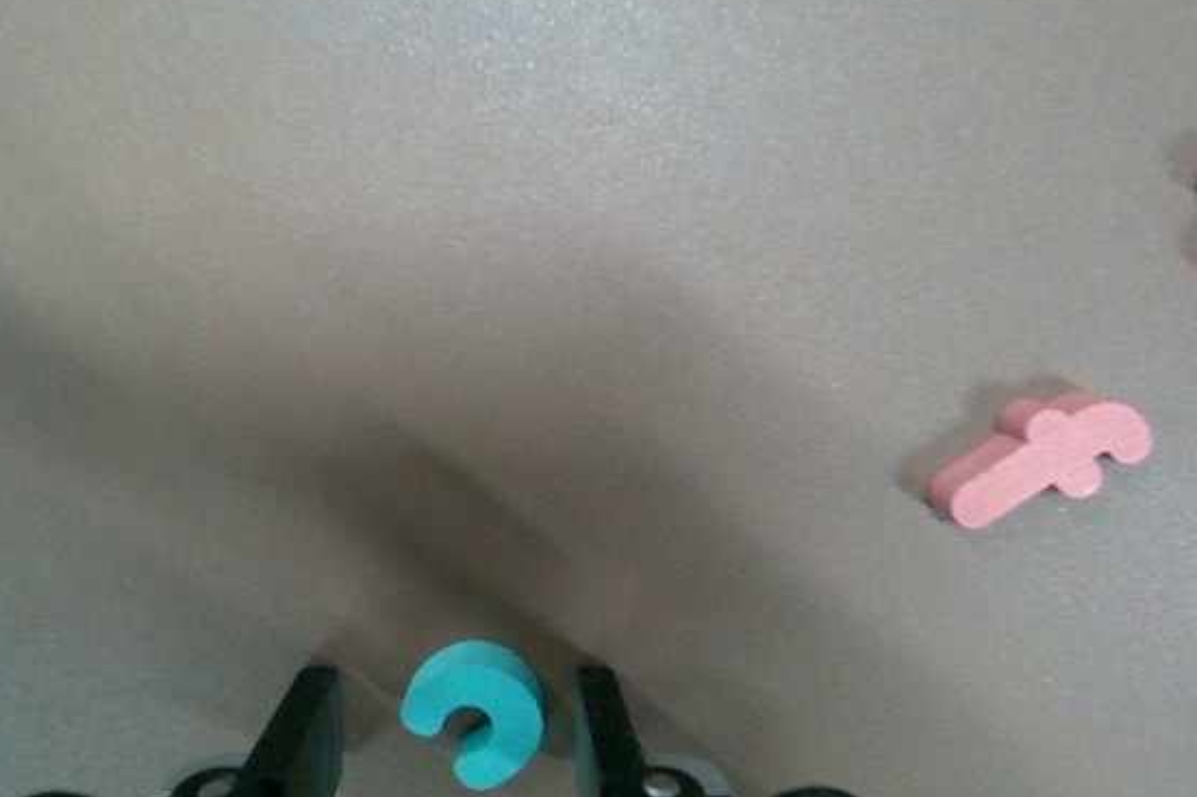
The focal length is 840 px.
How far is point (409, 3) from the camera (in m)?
0.127
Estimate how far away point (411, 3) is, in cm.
12.7
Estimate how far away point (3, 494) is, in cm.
14.5
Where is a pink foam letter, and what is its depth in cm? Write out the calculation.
Location: (1041, 457)
Edge pixels: (1019, 398), (1046, 490)
Size in the image = √((1046 - 1019)² + (490 - 398)²) = 96 px
True size ≈ 1.5 cm
Distance = focal length × true size / size in the image = 840 × 1.5 / 96 = 13.1 cm
